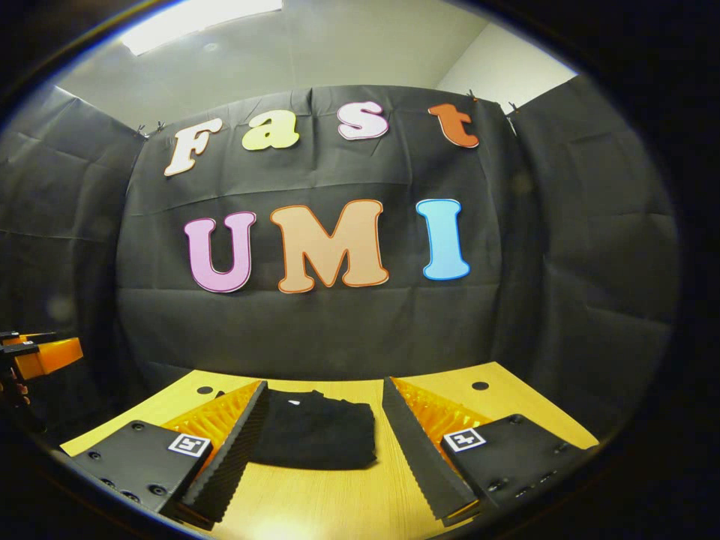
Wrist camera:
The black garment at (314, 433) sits 43.4 centimeters from the camera.
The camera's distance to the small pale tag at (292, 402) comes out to 56.1 centimeters.
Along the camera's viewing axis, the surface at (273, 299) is 76.1 centimeters out.
